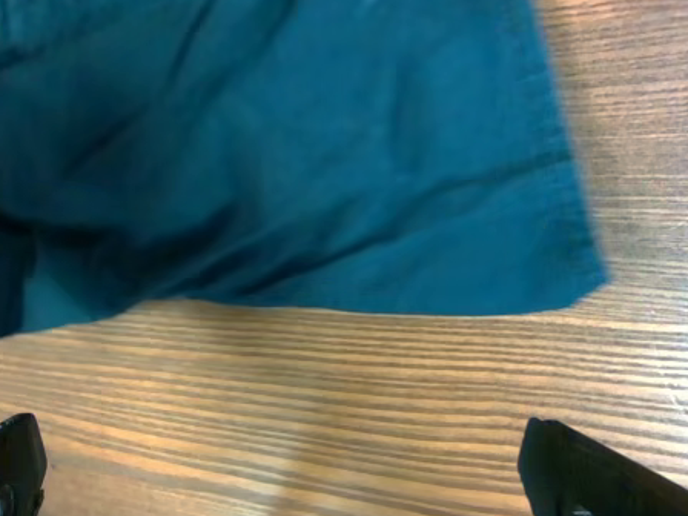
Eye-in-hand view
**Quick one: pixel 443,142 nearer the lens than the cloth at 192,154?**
yes

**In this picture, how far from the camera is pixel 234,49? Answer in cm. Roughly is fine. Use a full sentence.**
Measured from the camera, pixel 234,49 is 22cm away.

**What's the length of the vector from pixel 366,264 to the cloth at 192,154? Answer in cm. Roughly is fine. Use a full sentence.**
Pixel 366,264 and the cloth at 192,154 are 10cm apart.

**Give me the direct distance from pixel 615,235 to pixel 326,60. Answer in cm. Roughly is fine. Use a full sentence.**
The distance of pixel 615,235 from pixel 326,60 is about 14cm.

